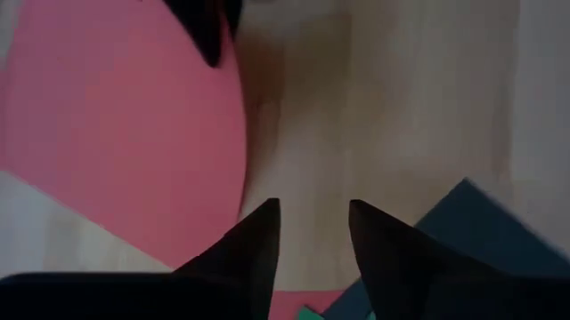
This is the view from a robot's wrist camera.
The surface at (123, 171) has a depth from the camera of 9.2in.
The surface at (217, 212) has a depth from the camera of 8.1in.
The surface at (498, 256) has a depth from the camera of 5.9in.
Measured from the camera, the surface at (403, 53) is 6.8in away.
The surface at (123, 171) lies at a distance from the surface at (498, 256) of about 10.4in.
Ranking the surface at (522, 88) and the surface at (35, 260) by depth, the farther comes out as the surface at (35, 260).
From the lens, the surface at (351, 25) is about 7.3in away.
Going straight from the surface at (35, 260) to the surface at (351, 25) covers 13.1in.
